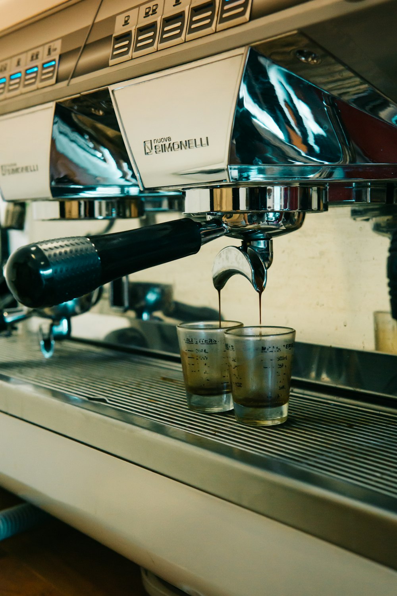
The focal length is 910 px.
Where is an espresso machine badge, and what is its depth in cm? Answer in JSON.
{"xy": [173, 145], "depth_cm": 59.8}
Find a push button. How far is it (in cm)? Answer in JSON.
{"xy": [172, 29], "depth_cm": 57.9}
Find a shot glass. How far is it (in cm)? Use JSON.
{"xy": [261, 373], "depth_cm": 58.0}
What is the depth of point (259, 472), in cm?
52.0
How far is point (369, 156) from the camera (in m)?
0.59
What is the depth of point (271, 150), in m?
0.56
